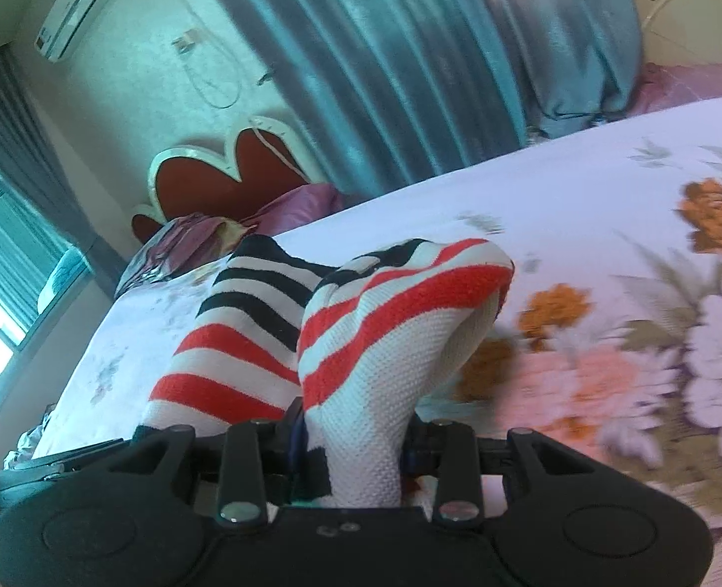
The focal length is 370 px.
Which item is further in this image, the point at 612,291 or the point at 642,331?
the point at 612,291

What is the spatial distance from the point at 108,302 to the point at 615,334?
7.708ft

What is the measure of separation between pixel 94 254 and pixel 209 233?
3.136ft

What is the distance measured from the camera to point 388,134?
4.519 ft

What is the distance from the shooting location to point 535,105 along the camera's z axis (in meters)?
1.121

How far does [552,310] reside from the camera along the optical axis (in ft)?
0.779

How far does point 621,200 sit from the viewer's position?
0.905ft

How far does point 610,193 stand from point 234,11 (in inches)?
59.61

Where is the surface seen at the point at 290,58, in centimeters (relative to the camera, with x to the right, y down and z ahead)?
(-26.9, -93.8, 123.6)

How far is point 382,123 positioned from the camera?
4.431ft

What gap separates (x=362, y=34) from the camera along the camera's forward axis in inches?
44.23

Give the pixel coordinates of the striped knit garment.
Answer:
(385, 328)

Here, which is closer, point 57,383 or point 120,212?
point 57,383

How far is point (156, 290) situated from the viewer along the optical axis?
29.46 inches

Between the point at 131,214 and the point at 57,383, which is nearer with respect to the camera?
the point at 57,383

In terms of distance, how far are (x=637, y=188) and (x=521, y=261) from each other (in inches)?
5.98

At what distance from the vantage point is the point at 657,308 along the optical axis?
18.9 centimetres

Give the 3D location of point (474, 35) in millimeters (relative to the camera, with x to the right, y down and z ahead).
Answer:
(408, -928, 1038)
